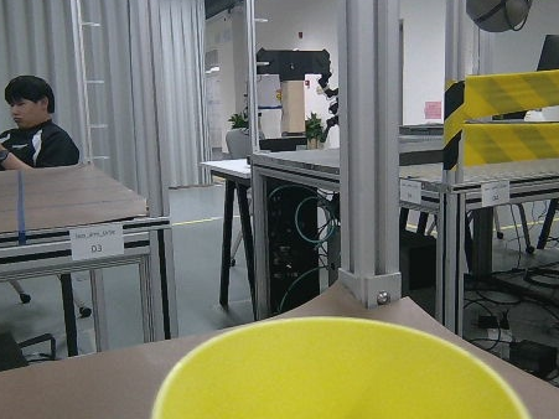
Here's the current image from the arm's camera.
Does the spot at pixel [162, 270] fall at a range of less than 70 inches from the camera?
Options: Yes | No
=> Yes
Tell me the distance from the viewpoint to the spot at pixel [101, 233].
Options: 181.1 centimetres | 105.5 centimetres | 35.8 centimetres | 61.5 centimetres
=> 105.5 centimetres
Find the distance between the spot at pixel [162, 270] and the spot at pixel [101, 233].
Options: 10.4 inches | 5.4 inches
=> 5.4 inches
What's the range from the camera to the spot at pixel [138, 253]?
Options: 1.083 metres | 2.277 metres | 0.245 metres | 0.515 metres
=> 1.083 metres
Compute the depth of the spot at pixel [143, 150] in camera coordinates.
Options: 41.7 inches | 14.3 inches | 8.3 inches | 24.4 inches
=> 41.7 inches
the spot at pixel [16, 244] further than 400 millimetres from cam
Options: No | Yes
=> Yes
